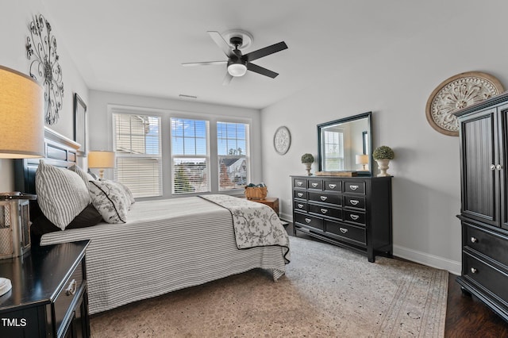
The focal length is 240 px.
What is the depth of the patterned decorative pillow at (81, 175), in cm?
217.5
